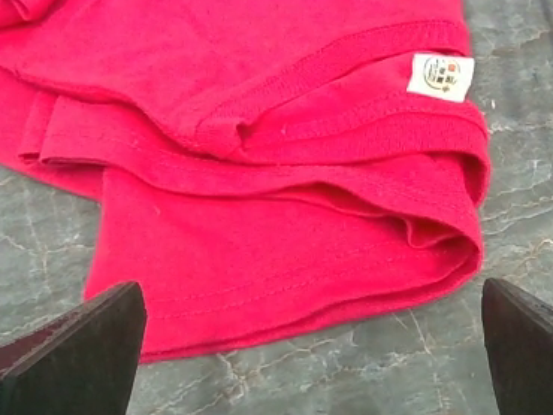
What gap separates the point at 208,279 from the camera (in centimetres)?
22.3

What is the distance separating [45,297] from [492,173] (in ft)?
0.624

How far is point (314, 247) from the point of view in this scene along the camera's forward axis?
222 mm

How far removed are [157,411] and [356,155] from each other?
12.2 cm

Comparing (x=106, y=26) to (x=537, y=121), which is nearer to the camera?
(x=537, y=121)

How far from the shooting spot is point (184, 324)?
215 mm

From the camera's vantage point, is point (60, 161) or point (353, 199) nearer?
point (353, 199)

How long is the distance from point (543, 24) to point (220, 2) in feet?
0.552

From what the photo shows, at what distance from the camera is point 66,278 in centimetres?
23.4

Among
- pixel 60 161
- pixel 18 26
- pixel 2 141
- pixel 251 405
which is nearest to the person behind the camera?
pixel 251 405

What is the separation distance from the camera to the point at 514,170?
0.815 feet

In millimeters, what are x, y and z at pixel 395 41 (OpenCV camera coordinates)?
(56, -78, 271)

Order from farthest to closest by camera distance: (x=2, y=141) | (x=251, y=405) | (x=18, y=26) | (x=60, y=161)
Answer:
(x=18, y=26)
(x=2, y=141)
(x=60, y=161)
(x=251, y=405)

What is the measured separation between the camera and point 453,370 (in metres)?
0.204

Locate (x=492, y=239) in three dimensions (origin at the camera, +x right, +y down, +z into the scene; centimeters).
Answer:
(8.8, 1.3, 23.1)

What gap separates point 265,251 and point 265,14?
135 millimetres

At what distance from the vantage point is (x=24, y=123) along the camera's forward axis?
270mm

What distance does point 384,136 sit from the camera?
23.5 centimetres

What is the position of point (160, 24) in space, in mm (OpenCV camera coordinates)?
(-56, -89, 290)

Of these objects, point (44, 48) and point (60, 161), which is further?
point (44, 48)

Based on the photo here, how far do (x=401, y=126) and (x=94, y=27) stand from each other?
157mm

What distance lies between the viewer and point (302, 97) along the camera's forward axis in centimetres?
25.9

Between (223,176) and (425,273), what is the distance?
0.289 ft
